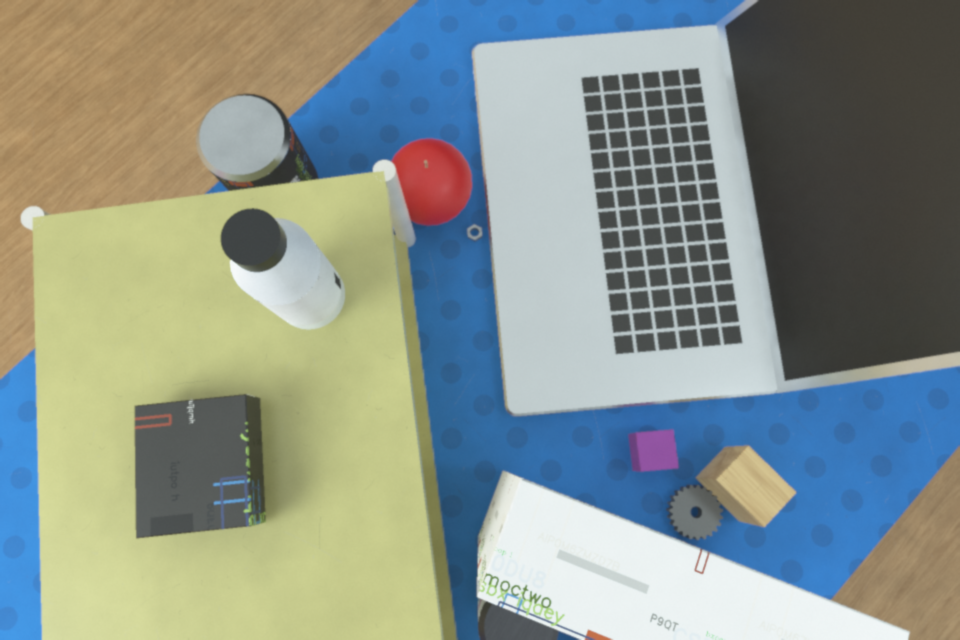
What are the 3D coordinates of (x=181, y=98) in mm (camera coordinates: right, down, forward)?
(-693, -514, 1672)

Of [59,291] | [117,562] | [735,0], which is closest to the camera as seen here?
[117,562]

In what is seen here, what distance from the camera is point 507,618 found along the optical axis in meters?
0.470

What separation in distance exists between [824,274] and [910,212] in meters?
0.081

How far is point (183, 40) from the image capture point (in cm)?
170.0

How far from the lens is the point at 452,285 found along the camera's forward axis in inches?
25.61

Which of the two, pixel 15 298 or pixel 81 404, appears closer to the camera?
pixel 81 404

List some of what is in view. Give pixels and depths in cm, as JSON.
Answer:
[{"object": "block", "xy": [653, 450], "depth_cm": 59.1}, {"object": "bottle", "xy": [282, 268], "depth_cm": 37.8}]

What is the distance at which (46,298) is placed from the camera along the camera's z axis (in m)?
0.486

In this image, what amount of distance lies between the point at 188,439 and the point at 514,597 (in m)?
0.227

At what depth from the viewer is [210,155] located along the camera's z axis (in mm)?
557

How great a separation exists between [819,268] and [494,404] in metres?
0.291

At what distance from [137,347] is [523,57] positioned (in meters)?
0.429

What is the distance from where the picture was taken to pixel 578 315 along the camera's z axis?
24.91 inches

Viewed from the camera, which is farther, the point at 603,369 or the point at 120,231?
the point at 603,369

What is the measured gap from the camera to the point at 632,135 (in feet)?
2.179

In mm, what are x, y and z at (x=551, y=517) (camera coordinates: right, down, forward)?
(34, 94, 341)

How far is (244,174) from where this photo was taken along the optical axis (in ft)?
1.818
